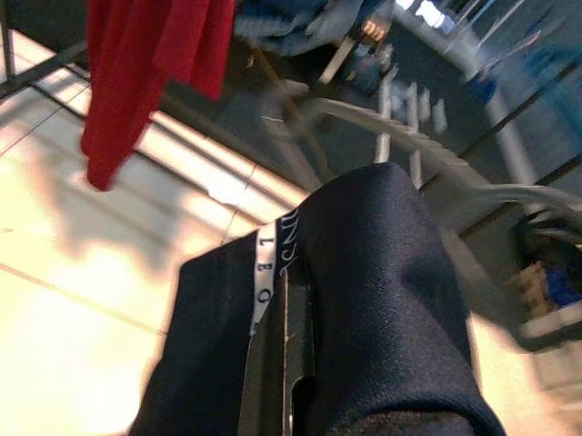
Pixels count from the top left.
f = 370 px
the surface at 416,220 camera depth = 104 millimeters
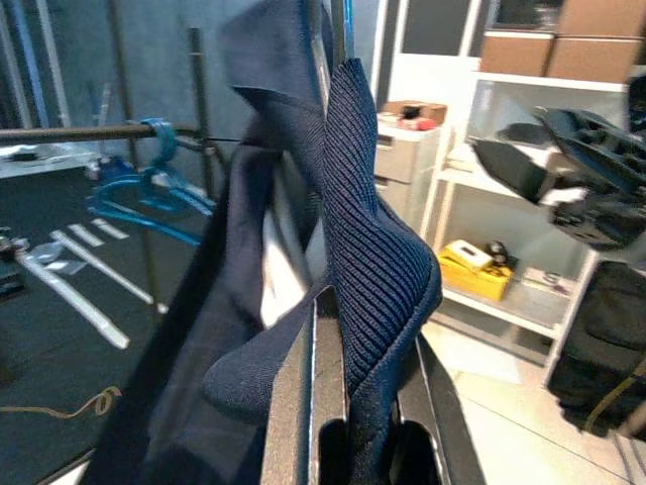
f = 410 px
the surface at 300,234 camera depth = 181 millimeters
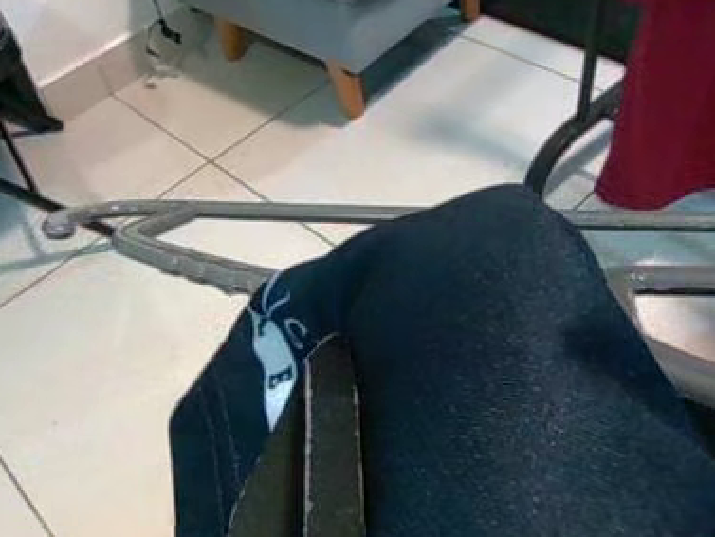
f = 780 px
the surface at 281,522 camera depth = 76 millimeters
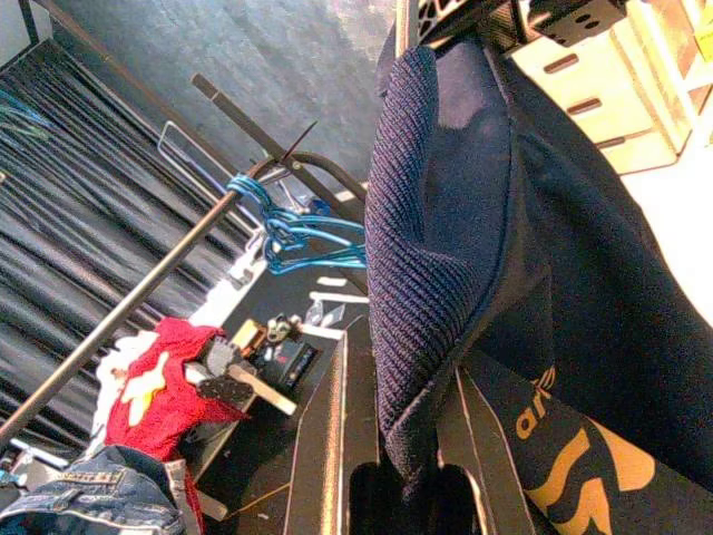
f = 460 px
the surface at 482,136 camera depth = 114 millimeters
